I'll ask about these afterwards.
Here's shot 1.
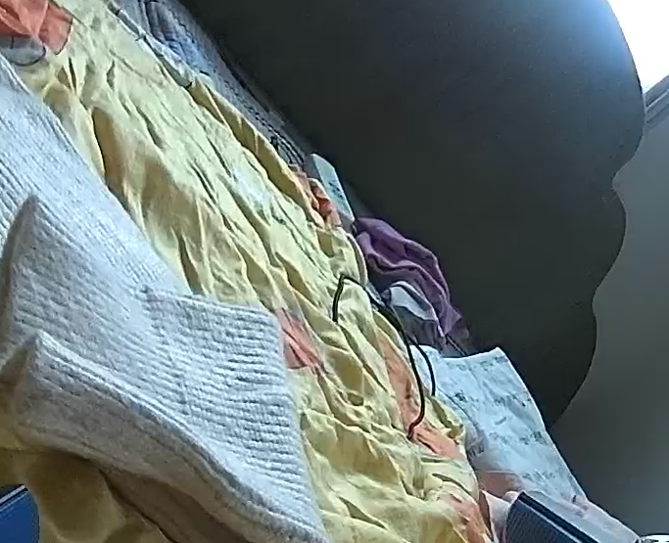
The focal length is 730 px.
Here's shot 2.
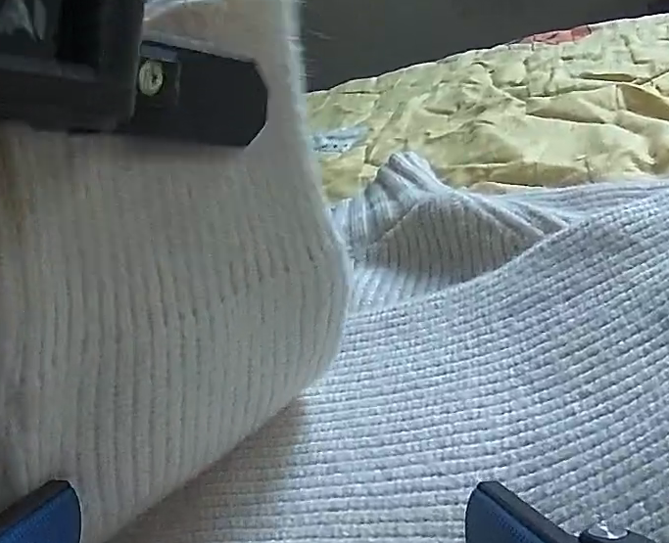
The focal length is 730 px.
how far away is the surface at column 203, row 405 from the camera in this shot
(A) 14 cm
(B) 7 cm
A
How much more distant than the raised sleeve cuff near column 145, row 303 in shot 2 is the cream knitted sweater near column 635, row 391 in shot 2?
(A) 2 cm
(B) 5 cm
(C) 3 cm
C
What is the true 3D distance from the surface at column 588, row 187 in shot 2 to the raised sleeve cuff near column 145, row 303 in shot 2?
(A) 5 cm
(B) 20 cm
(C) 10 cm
B
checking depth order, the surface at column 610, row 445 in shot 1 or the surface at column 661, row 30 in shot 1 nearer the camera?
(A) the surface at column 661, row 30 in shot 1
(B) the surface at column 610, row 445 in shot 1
A
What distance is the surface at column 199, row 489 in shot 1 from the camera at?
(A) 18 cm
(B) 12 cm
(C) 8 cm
A
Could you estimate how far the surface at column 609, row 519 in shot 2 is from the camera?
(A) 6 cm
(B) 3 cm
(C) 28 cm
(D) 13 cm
D
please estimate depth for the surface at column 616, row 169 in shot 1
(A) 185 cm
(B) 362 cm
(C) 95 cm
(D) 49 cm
A
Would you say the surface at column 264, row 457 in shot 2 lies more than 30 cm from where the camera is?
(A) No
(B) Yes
A
